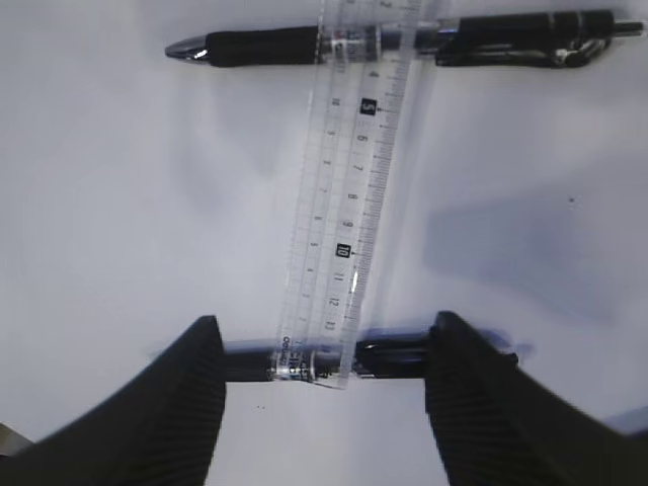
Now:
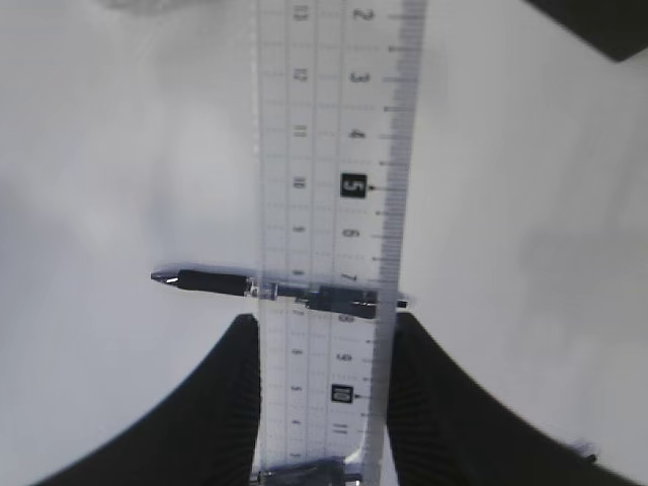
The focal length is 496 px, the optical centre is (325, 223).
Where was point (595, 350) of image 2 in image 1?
out of view
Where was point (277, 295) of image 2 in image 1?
moved
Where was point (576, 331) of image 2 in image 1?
out of view
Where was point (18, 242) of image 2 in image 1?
out of view
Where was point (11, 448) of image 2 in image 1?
[31, 285]
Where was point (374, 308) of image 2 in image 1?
moved
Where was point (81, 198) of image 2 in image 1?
out of view
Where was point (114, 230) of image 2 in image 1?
out of view
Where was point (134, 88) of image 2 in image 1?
out of view
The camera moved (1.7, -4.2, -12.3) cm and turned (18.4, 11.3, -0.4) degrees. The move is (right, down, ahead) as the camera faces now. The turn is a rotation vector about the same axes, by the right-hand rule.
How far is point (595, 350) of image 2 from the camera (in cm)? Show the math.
Match in image 1: out of view, so can't triangulate
Estimated depth ≈ 29.8 cm
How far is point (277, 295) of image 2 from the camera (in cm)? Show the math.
Match in image 1: it moved, so can't triangulate
Estimated depth ≈ 11.0 cm
